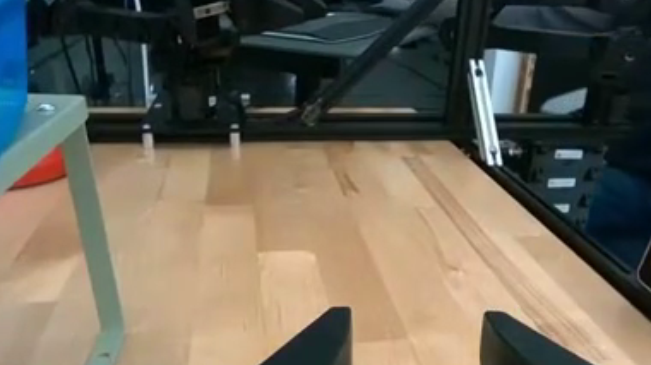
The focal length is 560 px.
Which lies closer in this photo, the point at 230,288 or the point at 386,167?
the point at 230,288

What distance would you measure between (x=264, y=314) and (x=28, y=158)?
157 mm

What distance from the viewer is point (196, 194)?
482 millimetres

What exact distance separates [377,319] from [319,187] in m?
0.19

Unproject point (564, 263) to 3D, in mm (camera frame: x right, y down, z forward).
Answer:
(171, 57, 382)

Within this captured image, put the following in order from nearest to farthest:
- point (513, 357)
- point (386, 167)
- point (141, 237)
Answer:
point (513, 357), point (141, 237), point (386, 167)

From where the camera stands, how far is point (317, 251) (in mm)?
397

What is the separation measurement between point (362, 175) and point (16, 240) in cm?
28.5

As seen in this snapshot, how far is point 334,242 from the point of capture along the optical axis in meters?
0.41

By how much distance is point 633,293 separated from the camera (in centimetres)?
37.0

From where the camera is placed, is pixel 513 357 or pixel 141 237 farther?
pixel 141 237

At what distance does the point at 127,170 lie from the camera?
20.82 inches

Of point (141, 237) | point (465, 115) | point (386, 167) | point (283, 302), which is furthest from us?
point (465, 115)

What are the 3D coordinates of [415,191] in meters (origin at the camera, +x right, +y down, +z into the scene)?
(0.080, 0.008, 0.489)

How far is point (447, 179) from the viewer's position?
0.52 metres

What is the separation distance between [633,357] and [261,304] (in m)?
0.22

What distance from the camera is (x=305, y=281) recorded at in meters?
0.36

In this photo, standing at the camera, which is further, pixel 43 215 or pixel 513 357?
pixel 43 215

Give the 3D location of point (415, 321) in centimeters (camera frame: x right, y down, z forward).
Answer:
(5.4, 8.3, 32.4)

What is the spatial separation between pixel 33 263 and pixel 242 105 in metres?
0.37

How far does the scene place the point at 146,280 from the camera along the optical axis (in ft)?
1.20

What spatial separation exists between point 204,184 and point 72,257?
0.452 ft

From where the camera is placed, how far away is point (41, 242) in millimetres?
412
